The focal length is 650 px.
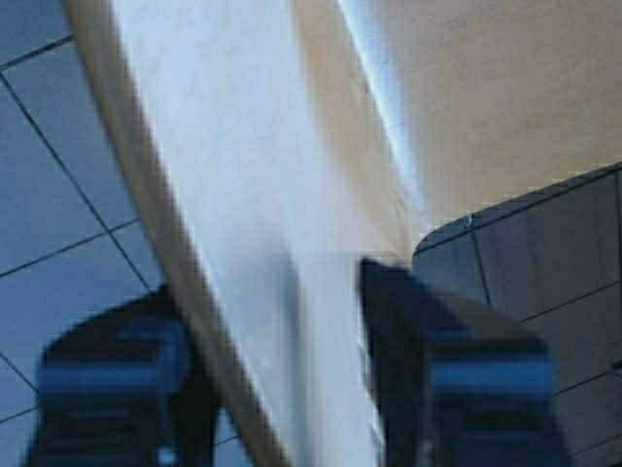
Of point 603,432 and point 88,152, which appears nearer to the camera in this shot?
point 88,152

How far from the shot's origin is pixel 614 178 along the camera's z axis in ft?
3.467

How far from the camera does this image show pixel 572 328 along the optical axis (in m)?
1.259

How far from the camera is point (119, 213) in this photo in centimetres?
94.6

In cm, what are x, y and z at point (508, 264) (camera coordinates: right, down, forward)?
(34.7, 2.0, 112.6)

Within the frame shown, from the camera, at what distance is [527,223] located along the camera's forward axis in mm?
1080

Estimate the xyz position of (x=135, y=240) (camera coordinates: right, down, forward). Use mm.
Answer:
(-269, -18, 982)

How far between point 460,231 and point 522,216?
107 mm

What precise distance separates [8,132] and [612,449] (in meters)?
1.514

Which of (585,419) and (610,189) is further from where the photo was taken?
(585,419)

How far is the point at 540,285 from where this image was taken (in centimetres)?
117.1

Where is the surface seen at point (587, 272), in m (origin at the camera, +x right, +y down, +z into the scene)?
(0.507, 0.037, 1.175)

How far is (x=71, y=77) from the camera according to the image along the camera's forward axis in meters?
0.815

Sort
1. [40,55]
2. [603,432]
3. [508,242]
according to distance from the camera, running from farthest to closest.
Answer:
1. [603,432]
2. [508,242]
3. [40,55]

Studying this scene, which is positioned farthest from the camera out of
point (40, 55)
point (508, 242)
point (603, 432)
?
point (603, 432)

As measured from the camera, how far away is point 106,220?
957mm

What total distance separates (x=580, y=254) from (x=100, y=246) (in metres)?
0.819

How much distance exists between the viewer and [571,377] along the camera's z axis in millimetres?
1352

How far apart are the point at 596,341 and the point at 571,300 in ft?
0.496

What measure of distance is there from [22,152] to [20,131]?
0.097ft

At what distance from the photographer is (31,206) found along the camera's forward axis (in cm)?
92.0

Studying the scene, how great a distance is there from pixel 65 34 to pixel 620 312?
1095 millimetres
